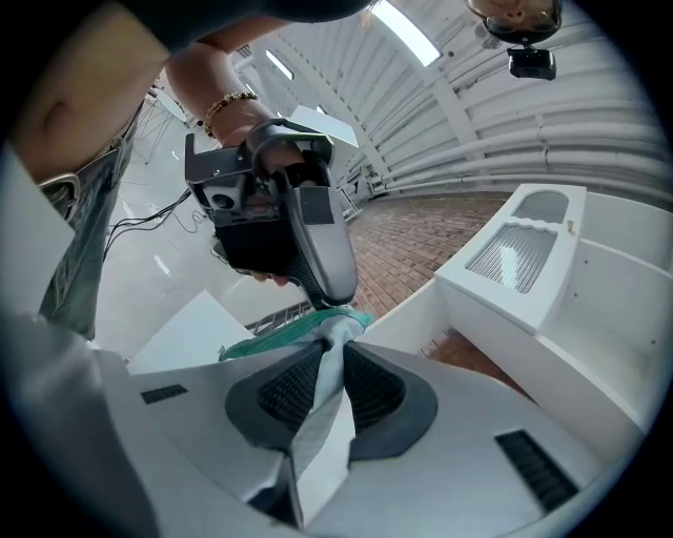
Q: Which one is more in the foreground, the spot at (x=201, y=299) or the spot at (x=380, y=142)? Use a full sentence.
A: In this photo, of the spot at (x=201, y=299) and the spot at (x=380, y=142), the one closer to the camera is the spot at (x=201, y=299).
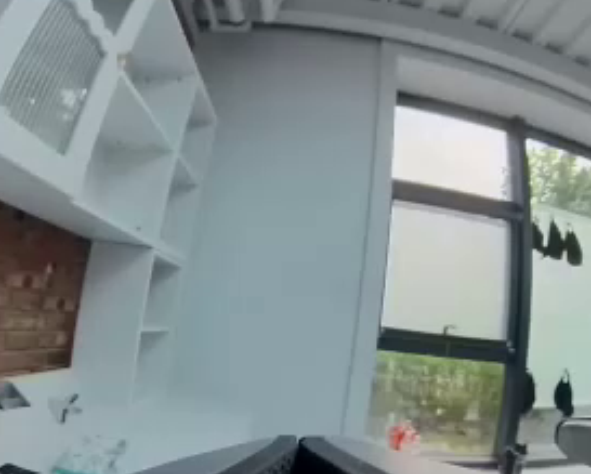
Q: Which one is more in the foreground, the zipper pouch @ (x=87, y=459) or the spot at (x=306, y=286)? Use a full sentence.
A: In this photo, of the zipper pouch @ (x=87, y=459) and the spot at (x=306, y=286), the one closer to the camera is the zipper pouch @ (x=87, y=459).
